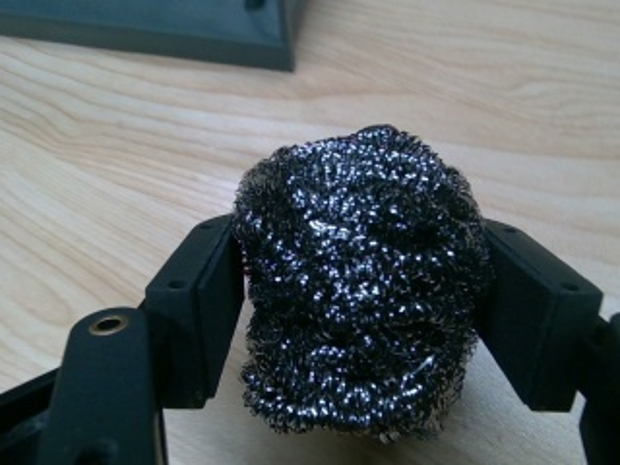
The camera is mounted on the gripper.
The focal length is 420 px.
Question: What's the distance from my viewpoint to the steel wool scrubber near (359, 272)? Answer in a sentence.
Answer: The camera is 6.5 centimeters from the steel wool scrubber near (359, 272).

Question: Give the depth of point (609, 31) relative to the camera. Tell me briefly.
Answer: 17.4 centimeters from the camera.

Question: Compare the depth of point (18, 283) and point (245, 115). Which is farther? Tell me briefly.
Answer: point (245, 115)

